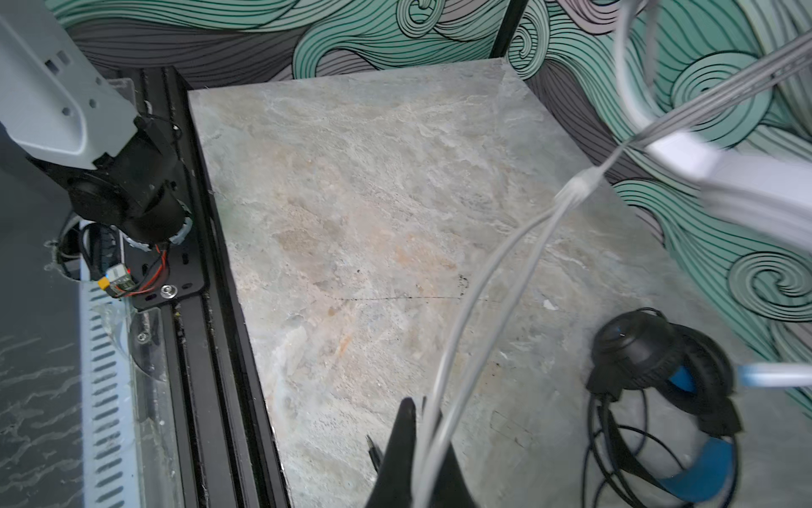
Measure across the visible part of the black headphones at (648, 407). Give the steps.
Real span: about 17.7 cm
Edges: (588, 408), (734, 407)
Apparent span = sqrt((734 - 588)^2 + (408 - 407)^2) = 146 px
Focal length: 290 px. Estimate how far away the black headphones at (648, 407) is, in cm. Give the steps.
Distance from the camera = focal length * real span / apparent span = 290 * 17.7 / 146 = 35.2 cm
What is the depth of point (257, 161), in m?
0.452
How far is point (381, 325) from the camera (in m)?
0.378
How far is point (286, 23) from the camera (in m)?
0.528
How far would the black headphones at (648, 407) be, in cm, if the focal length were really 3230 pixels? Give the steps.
Distance from the camera = focal length * real span / apparent span = 3230 * 17.7 / 146 = 391.6 cm
